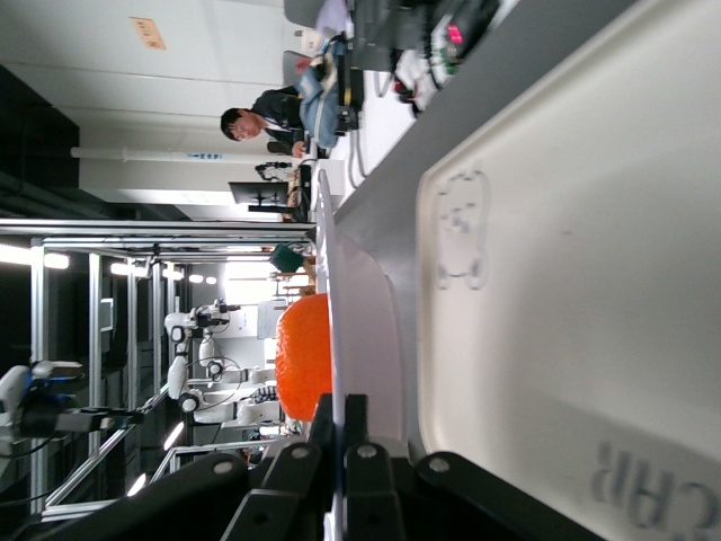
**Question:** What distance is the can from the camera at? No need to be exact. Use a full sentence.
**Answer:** I can't tell, because I don't see any can.

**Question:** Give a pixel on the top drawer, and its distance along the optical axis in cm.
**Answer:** I can't tell, because I don't see any top drawer.

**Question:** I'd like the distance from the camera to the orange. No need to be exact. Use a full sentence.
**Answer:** In camera coordinates, the orange has a depth of 20 centimeters.

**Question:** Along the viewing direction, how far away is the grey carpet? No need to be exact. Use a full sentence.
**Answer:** I don't see the grey carpet anywhere in the frame.

